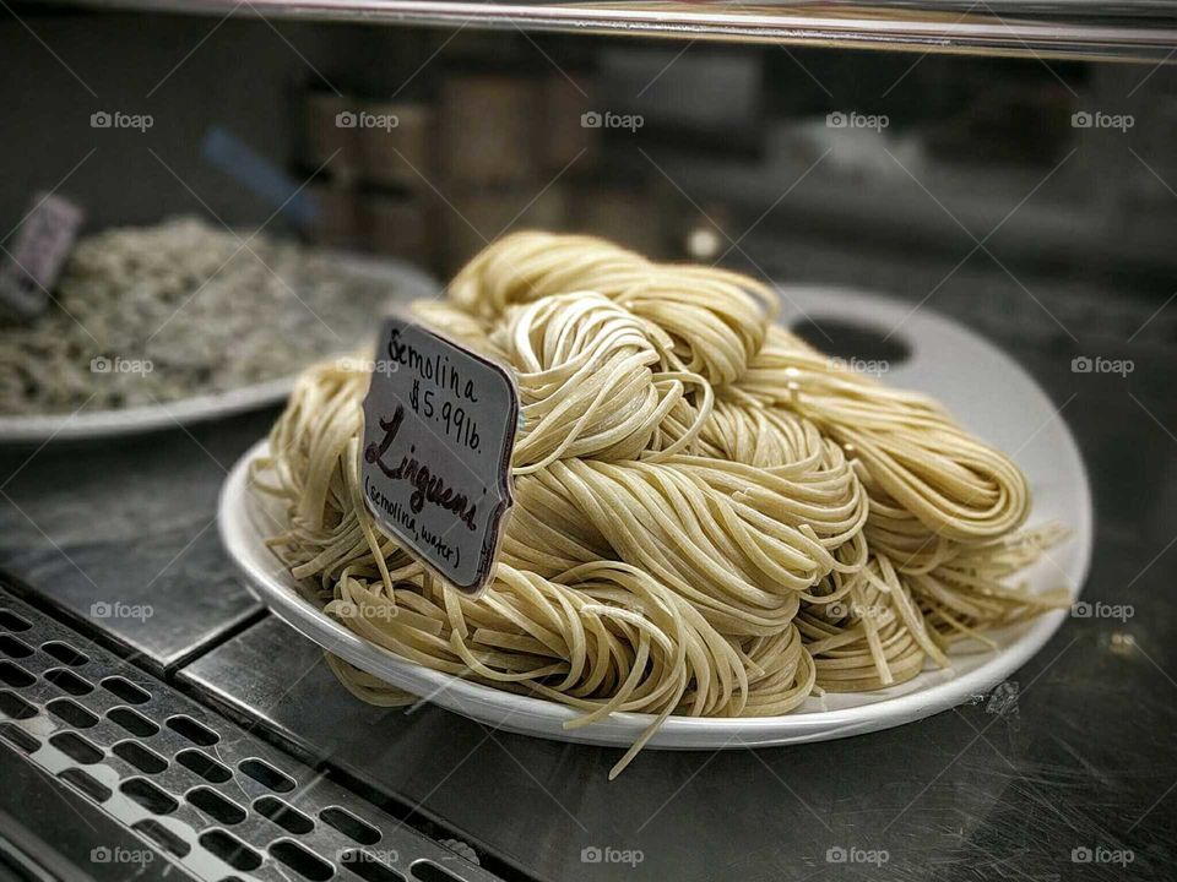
The scene depth at the handwritten price tag at [438, 451] is 611 millimeters.
Looking through the camera, the pale yellow pasta at [670, 502] is about 666 millimeters away.
The spot at pixel [365, 561] lies at roughly 681 millimeters from the camera.
Measured from the camera, the spot at pixel [893, 7] is 595 millimeters away.
Along the camera's viewing axis, the spot at pixel [121, 752] is 630 millimeters out.
The camera sees the spot at pixel [947, 521] at a depth of 713 millimeters.
